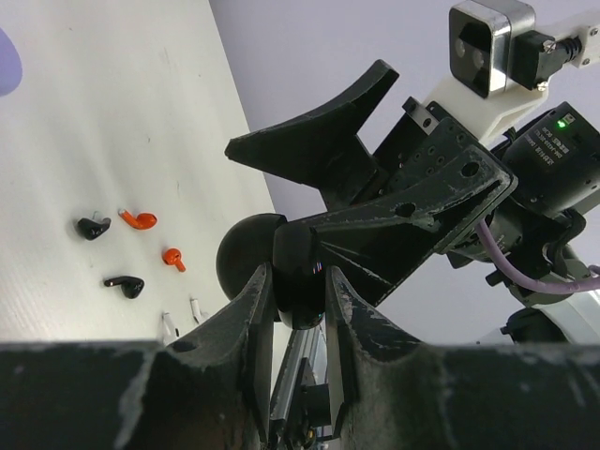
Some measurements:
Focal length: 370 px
distance from camera to the spot at (518,47)?
[A] 173 mm
[B] 39 mm
[C] 82 mm
[D] 18 mm
=> A
distance from camera to the spot at (561,202)?
[A] 123 mm
[B] 761 mm
[C] 414 mm
[D] 226 mm
=> D
distance from camera to the spot at (380,84)?
[A] 152 mm
[B] 63 mm
[C] 236 mm
[D] 98 mm
=> C
distance from camera to the spot at (391,214)?
[A] 167 mm
[B] 285 mm
=> A
distance from camera to the spot at (153,308)?
[A] 162 mm
[B] 86 mm
[C] 304 mm
=> C
